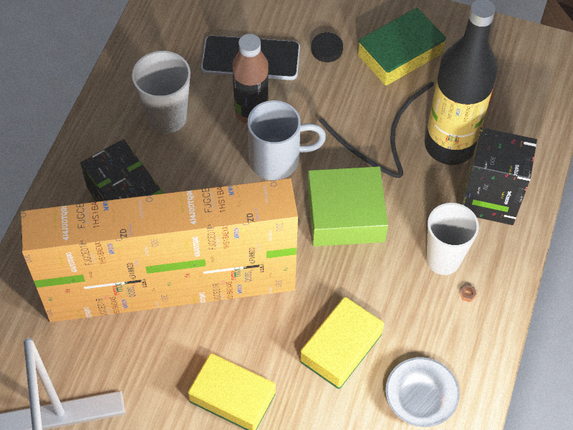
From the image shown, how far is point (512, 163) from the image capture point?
151.1cm

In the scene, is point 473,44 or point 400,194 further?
point 400,194

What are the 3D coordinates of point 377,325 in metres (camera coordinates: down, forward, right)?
(0.144, 1.488, 0.118)

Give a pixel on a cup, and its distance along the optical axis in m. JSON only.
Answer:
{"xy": [161, 82], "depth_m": 1.669}

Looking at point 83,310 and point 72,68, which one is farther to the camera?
point 72,68

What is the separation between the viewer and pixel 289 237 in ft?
4.664

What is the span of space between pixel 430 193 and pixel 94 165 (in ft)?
1.564

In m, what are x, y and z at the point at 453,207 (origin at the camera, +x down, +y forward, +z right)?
(-0.010, 1.515, 0.221)

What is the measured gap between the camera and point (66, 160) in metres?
1.655

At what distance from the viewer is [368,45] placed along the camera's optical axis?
171.9 cm

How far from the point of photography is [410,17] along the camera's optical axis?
174.7 centimetres

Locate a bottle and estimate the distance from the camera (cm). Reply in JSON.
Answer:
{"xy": [463, 90], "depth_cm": 150.5}

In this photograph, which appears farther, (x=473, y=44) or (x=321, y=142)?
(x=321, y=142)

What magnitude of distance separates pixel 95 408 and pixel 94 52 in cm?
126.2

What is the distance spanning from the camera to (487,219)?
1612 mm

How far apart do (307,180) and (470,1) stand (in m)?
1.153

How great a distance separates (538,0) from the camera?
2.636 m

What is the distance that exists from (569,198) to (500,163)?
911 mm

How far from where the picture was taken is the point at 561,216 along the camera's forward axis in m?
2.347
